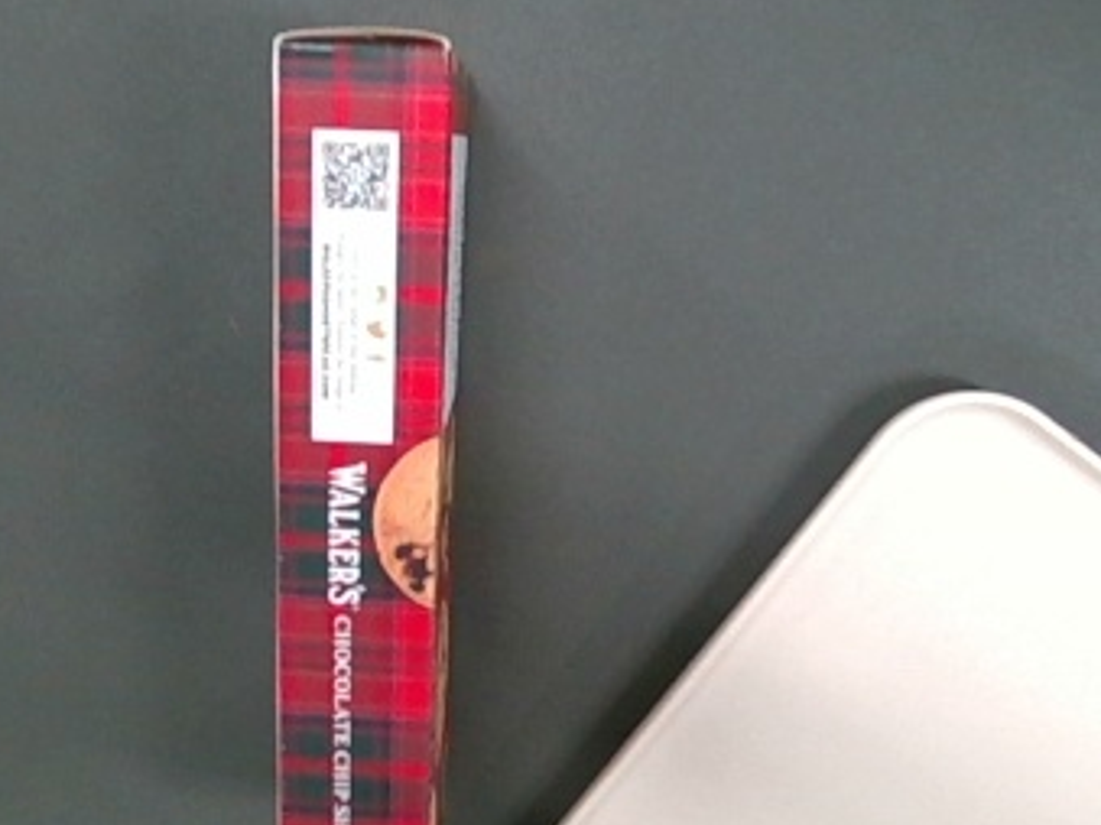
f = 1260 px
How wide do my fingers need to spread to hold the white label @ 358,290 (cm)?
2.0

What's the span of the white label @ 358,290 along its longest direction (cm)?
7.2

